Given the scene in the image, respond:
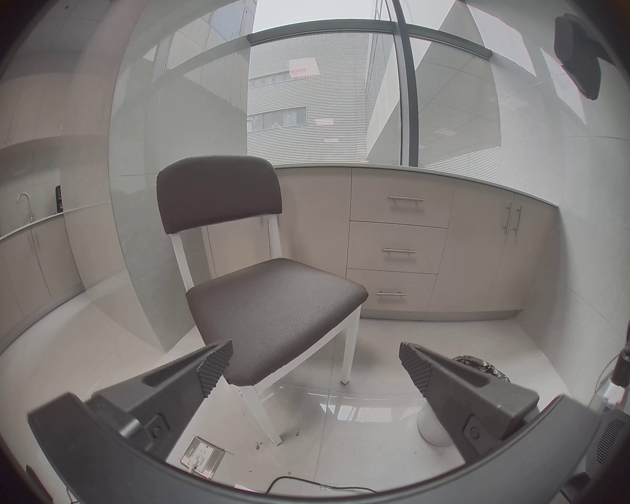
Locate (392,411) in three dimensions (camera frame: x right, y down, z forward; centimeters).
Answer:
(27.7, 56.2, 46.8)

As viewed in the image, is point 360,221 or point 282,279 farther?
point 360,221

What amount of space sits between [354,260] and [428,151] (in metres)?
0.935

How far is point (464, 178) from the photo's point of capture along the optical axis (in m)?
0.599

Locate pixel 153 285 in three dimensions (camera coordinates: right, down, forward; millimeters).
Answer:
(-706, 146, 612)

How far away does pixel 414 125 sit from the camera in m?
0.903

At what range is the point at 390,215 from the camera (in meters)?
0.724

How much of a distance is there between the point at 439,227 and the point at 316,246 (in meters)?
0.567

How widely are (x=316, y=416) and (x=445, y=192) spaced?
0.994m

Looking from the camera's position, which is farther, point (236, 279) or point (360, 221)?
point (360, 221)

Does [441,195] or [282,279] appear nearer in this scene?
[282,279]

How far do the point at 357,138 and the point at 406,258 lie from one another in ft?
2.844

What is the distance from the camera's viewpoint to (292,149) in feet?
3.879

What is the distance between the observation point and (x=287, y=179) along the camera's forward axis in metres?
0.752

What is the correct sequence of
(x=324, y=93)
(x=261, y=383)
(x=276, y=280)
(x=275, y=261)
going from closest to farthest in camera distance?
(x=261, y=383) < (x=276, y=280) < (x=275, y=261) < (x=324, y=93)

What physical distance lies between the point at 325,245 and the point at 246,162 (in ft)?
1.560

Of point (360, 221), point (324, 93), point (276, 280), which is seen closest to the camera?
point (276, 280)

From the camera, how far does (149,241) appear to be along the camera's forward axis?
589 millimetres

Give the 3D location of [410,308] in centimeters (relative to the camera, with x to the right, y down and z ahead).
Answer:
(50.2, 29.5, 85.4)

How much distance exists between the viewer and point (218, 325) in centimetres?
30.5

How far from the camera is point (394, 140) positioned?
1036 millimetres

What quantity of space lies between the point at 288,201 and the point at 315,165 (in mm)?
193

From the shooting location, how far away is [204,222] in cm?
45.2
